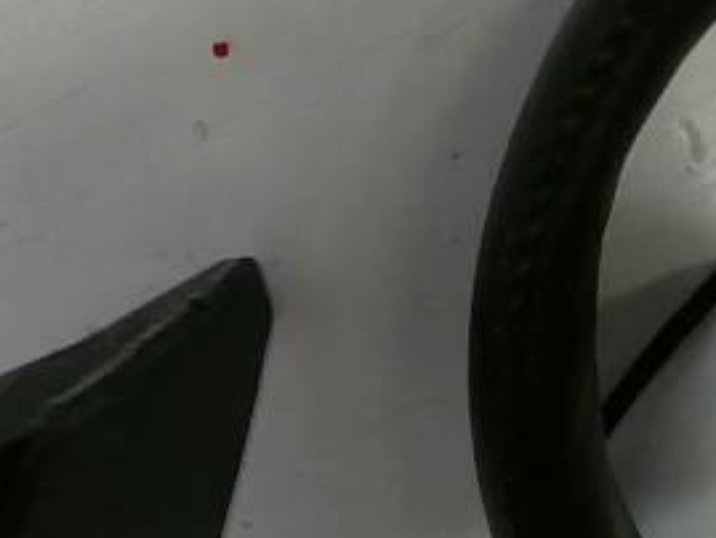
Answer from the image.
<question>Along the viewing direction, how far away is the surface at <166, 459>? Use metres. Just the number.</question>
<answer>0.121</answer>
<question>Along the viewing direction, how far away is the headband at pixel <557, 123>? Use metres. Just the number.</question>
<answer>0.123</answer>
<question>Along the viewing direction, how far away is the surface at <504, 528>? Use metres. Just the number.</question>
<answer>0.138</answer>
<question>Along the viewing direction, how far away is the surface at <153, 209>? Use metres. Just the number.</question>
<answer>0.155</answer>
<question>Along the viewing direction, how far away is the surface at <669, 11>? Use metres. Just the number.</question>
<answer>0.118</answer>
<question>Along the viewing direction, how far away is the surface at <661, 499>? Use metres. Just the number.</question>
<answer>0.161</answer>
